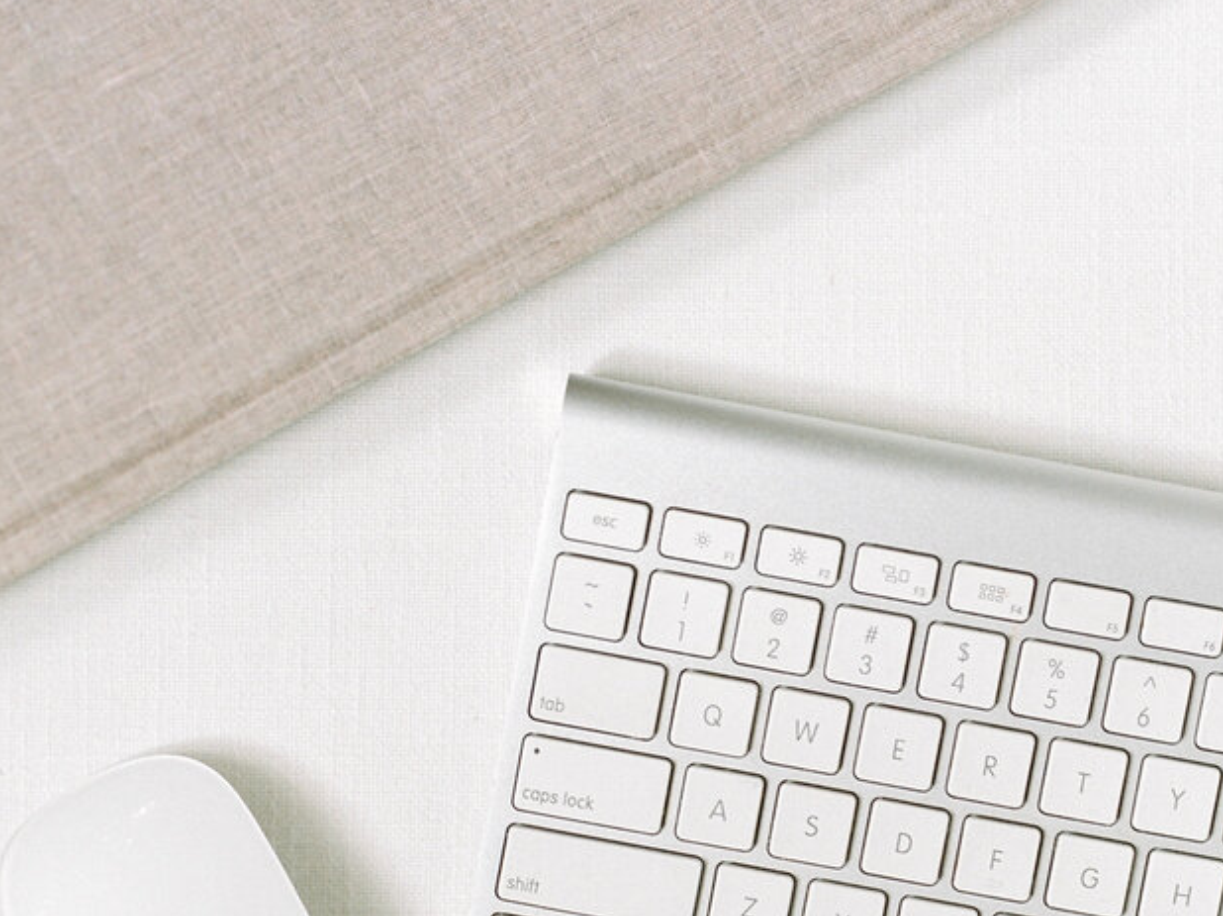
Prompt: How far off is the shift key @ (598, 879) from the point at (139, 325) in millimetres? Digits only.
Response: 143

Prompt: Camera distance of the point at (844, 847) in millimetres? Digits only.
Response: 497

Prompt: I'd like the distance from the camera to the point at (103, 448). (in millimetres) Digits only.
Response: 463

